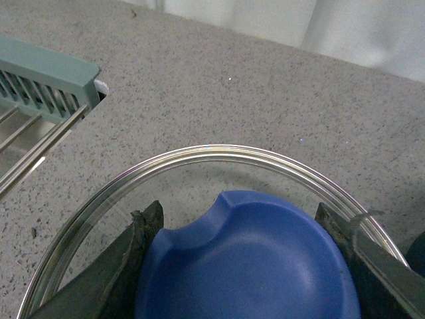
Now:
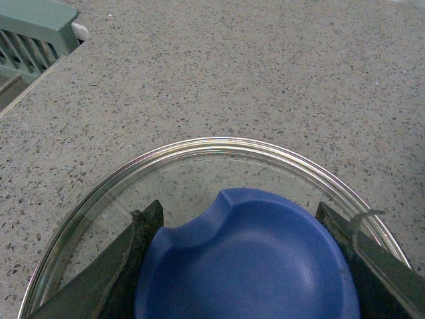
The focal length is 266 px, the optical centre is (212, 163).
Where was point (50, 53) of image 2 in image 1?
[72, 102]
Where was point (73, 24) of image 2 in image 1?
[95, 80]
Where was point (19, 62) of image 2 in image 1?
[41, 103]
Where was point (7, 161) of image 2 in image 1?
[44, 206]
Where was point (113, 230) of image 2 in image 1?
hidden
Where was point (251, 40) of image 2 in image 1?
[245, 101]
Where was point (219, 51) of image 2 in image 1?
[218, 110]
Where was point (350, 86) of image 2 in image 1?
[325, 146]
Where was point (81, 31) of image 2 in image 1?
[101, 86]
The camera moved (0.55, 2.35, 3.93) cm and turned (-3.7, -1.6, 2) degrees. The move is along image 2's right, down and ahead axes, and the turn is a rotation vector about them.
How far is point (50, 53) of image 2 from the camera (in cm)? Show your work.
Same point in image 1: (72, 102)
Lens distortion: small
Corrected for the turn = (72, 102) rotated by (3.7, 1.6, -2) degrees = (77, 89)
Shift in y = 89 - 53 = 36 px
Pixels from centre = 89 - 163 = -74 px
Depth = (focal length * move down - pixels from centre * move ahead) / shift = (266 * 2.35 - (-74) * 3.93) / 36 = (625.1 - (-290.82)) / 36 = 915.92 / 36 = 25.4 cm
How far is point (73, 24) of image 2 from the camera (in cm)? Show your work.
Same point in image 1: (95, 80)
Lens distortion: small
Corrected for the turn = (95, 80) rotated by (3.7, 1.6, -2) degrees = (98, 66)
Shift in y = 66 - 24 = 42 px
Pixels from centre = 66 - 163 = -97 px
Depth = (focal length * move down - pixels from centre * move ahead) / shift = (266 * 2.35 - (-97) * 3.93) / 42 = (625.1 - (-381.21)) / 42 = 1006.31 / 42 = 24.0 cm
